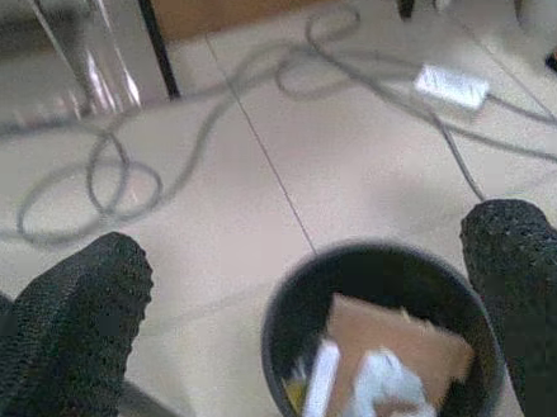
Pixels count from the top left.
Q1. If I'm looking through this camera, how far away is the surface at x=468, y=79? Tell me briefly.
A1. Somewhere near 103.8 cm.

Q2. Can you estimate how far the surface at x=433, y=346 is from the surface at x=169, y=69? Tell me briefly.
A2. Looks like 74.4 cm.

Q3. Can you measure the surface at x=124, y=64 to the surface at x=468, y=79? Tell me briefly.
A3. Best guess: 74.7 cm.

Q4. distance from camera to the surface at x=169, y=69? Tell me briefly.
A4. That's 104.6 cm.

